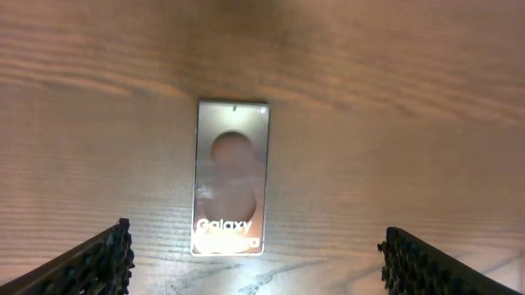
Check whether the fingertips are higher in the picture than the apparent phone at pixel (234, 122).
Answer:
No.
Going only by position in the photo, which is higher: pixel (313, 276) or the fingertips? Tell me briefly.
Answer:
The fingertips are higher in the photo.
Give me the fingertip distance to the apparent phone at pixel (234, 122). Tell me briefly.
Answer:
Something like 201 mm.
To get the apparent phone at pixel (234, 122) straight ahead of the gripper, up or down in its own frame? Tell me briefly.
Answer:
Shift down.
